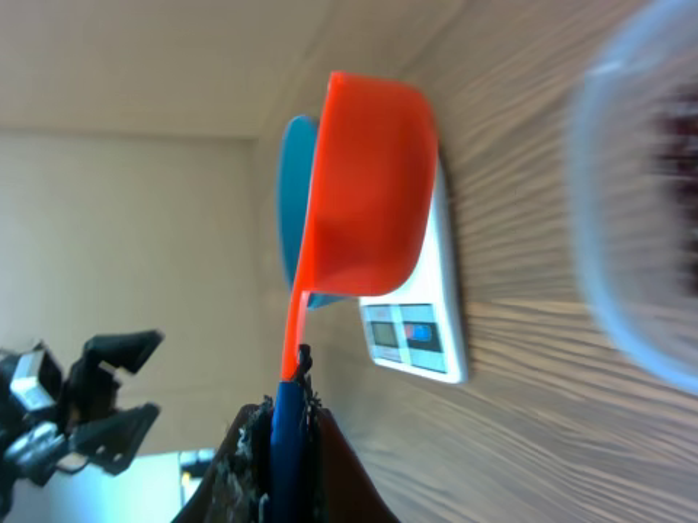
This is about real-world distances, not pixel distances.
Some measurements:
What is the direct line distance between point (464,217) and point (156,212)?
888 mm
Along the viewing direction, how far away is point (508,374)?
327 mm
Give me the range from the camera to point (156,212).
1066 mm
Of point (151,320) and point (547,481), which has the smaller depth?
point (547,481)
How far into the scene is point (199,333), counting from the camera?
1120 mm
